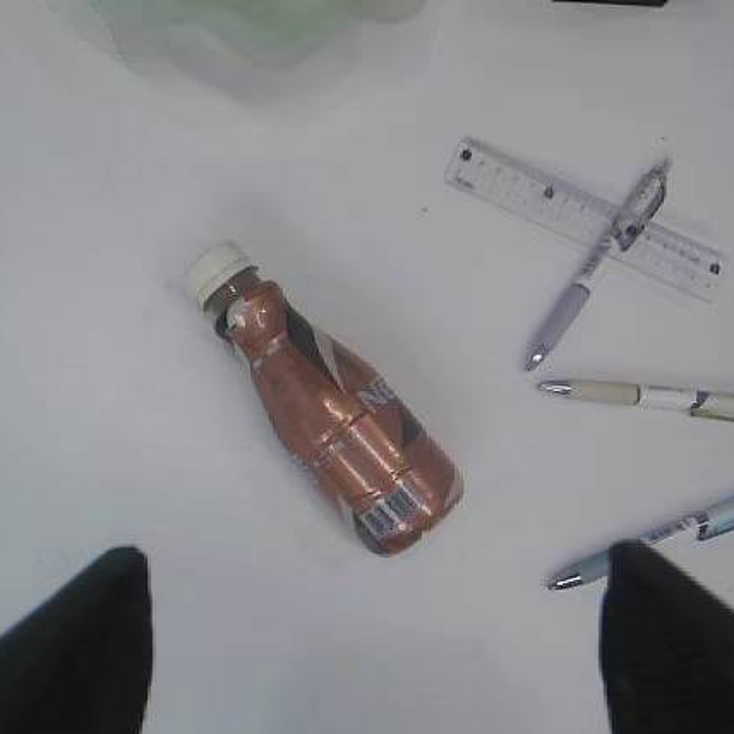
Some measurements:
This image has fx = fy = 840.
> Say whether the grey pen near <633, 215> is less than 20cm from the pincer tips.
no
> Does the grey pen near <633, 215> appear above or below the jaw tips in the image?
above
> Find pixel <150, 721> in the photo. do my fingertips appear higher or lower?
higher
